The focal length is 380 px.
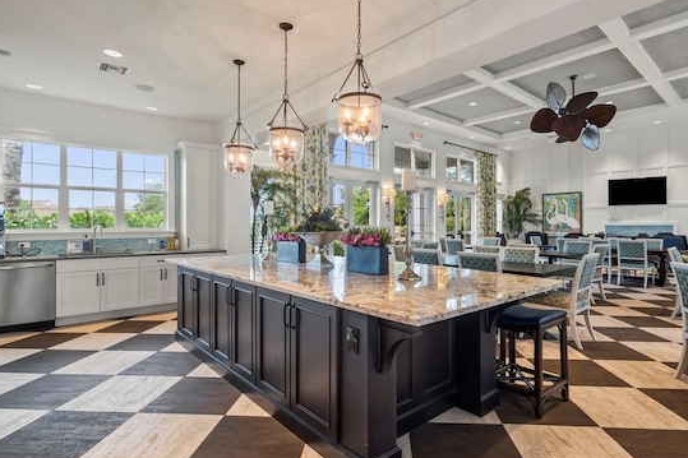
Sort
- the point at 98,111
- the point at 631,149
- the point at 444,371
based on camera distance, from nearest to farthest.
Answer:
the point at 444,371
the point at 98,111
the point at 631,149

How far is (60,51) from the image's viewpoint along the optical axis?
4008 millimetres

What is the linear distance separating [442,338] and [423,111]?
681cm

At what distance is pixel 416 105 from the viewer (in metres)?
7.78

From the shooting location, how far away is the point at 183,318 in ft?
13.6

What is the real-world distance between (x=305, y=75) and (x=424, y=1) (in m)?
1.87

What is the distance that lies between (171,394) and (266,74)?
3.48 meters

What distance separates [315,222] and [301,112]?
2.09 metres

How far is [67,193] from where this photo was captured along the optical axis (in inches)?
220

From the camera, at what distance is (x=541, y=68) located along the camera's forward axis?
577 cm

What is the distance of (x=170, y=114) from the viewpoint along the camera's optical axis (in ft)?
20.0

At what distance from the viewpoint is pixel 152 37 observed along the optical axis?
145 inches

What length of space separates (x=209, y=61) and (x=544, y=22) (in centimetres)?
330

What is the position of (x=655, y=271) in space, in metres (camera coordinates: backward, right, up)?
(-7.76, 6.59, -0.89)

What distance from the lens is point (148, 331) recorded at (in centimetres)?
477

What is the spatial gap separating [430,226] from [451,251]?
3.19m

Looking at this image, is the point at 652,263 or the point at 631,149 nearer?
the point at 652,263

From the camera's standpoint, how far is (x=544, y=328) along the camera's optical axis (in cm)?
245

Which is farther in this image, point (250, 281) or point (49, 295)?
point (49, 295)

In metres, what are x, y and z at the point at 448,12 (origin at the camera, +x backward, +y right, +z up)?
(-3.04, 0.85, 1.76)

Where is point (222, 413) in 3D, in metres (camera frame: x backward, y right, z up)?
(-2.64, -0.82, -1.26)

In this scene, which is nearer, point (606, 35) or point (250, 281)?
point (250, 281)

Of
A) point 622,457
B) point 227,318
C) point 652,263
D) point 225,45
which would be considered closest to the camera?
point 622,457
